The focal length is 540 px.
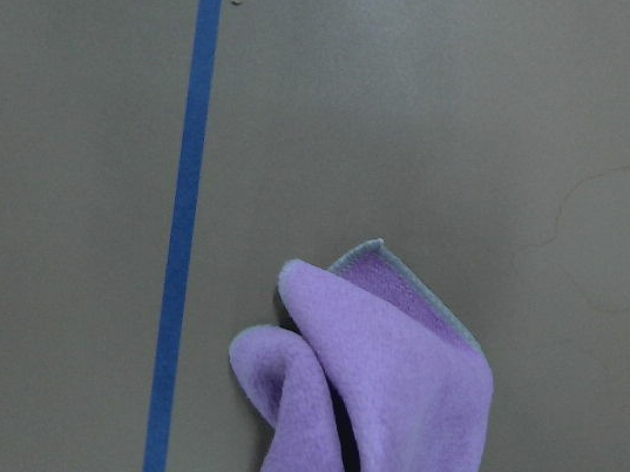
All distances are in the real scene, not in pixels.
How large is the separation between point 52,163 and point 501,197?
20.4cm

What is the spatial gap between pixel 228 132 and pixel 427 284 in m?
0.115

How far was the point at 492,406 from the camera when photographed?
9.87 inches

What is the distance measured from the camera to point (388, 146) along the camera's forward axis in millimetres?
248

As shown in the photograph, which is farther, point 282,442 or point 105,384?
point 105,384

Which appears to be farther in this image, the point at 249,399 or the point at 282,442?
the point at 249,399

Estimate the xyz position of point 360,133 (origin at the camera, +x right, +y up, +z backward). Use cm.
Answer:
(2.1, 4.7, -24.8)

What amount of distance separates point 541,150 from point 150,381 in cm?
20.7

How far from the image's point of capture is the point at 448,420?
8.64 inches

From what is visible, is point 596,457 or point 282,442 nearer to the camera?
point 282,442

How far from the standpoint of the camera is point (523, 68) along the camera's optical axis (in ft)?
0.820

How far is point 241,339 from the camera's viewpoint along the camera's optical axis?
0.235 m

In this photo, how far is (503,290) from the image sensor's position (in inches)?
9.86

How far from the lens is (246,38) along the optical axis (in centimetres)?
24.6

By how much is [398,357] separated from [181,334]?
10.3 cm

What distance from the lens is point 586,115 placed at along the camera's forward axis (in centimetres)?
25.1

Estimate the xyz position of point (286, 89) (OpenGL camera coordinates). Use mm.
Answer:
(-13, 67, -246)

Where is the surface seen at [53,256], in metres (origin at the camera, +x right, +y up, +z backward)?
(-0.115, -0.009, -0.243)

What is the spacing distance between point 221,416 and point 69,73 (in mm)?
167

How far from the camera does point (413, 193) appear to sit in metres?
0.249

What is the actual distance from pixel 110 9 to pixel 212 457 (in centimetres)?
20.5
